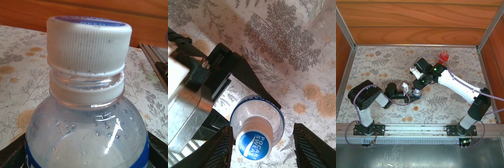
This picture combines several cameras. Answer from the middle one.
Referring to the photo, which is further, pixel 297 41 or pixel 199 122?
pixel 297 41

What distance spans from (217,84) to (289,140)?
19.8 cm

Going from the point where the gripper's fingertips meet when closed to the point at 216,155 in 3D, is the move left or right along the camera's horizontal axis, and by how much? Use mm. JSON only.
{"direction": "left", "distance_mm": 25}

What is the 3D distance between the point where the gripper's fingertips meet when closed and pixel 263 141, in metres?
0.018

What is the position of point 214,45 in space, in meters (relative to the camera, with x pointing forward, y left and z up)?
(0.284, 0.077, 0.080)

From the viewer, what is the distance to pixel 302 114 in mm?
257

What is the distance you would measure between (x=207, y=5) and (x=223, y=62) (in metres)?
0.197

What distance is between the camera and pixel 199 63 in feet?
0.294

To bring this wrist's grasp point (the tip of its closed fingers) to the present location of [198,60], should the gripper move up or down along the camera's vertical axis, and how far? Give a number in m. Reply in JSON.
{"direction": "up", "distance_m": 0.049}

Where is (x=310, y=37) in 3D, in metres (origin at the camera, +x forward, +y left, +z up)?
(0.245, -0.108, 0.086)

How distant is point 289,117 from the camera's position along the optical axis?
10.34 inches

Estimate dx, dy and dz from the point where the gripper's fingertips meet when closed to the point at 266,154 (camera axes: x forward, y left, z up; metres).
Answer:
(0.013, -0.004, -0.024)

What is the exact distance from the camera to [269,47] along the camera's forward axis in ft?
0.858

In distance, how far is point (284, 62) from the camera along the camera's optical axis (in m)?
0.258

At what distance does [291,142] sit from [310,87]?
115mm

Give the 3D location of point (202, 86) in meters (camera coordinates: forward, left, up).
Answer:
(0.108, 0.038, -0.002)

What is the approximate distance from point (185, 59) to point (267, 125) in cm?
8.4

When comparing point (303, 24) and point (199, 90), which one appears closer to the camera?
point (199, 90)

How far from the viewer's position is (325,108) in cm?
24.7

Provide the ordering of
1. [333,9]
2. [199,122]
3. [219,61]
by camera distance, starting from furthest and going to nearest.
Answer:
[333,9], [219,61], [199,122]

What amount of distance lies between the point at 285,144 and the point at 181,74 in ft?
0.817

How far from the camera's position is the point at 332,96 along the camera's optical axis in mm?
243

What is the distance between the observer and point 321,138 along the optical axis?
0.830 ft

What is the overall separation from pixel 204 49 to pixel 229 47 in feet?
0.183

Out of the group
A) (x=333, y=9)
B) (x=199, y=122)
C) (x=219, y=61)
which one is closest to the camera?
(x=199, y=122)

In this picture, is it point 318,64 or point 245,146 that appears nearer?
point 245,146

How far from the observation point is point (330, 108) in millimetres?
246
